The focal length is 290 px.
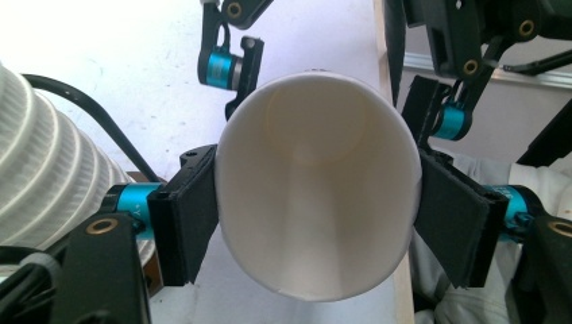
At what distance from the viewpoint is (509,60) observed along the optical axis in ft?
3.234

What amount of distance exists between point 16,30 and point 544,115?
4.131ft

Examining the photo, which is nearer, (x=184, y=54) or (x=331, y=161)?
(x=331, y=161)

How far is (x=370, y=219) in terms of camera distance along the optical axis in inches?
4.66

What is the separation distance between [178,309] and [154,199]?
167 millimetres

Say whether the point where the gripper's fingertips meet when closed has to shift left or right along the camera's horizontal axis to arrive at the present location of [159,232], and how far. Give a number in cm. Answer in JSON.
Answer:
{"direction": "left", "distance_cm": 4.2}

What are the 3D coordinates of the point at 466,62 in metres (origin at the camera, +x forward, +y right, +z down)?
(0.110, 0.068, -0.038)

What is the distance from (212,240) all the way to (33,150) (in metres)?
0.140

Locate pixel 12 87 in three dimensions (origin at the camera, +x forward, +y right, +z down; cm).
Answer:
(10.8, -10.2, -2.8)

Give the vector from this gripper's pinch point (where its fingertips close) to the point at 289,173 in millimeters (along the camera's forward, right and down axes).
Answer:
(49, -8, -1)

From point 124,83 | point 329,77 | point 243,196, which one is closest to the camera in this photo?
point 329,77

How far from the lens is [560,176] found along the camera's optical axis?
1.022 feet

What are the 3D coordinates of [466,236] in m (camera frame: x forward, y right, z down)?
(0.073, 0.045, 0.019)

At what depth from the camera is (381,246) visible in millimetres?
104

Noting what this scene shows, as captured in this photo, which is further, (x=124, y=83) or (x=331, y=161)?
(x=124, y=83)

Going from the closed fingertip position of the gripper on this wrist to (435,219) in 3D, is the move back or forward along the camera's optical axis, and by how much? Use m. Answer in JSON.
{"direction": "back", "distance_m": 0.027}

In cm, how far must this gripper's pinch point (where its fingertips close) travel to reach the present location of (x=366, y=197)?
3.0

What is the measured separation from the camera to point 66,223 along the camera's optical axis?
0.439 feet

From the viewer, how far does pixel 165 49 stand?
0.338 metres

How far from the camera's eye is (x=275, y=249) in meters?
0.117

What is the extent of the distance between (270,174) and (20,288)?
10.2cm

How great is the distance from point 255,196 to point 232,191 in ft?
0.074

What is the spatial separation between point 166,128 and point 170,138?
13 mm

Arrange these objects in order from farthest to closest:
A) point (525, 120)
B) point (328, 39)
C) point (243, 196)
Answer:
point (525, 120)
point (328, 39)
point (243, 196)

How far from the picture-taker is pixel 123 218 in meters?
0.071

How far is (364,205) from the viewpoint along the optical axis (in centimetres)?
12.7

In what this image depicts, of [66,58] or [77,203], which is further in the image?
[66,58]
